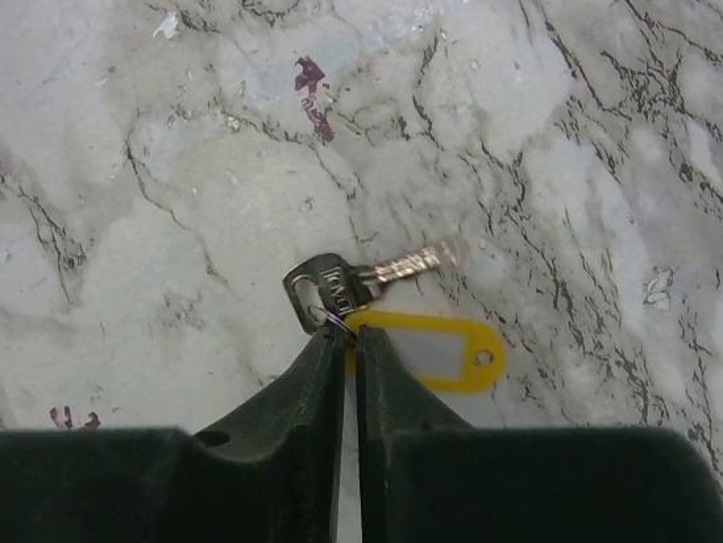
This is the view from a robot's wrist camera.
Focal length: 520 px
Q1. How far away from the viewer does the surface at (239, 116) sit? A rough figure will do.
A1. 15 cm

Q2. I'm checking: the surface at (522, 53) further than 11 cm from the camera?
A2. yes

Q3. Find the real distance, not the image one, between the surface at (15, 73) and the surface at (557, 319). A rough figure will do.
A3. 18 cm

Q4. What's the range from the camera to the surface at (15, 73)? A rough figure will do.
A4. 17 cm

